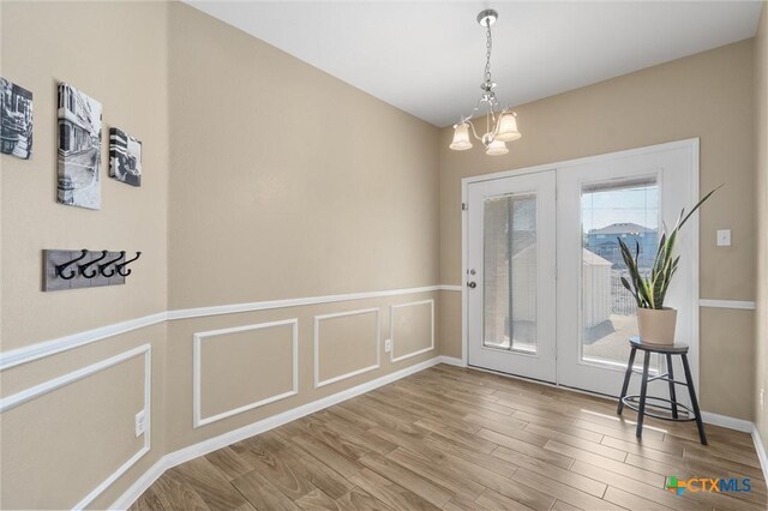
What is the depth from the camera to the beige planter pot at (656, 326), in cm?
239.3
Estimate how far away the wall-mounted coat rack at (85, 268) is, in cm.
143.7
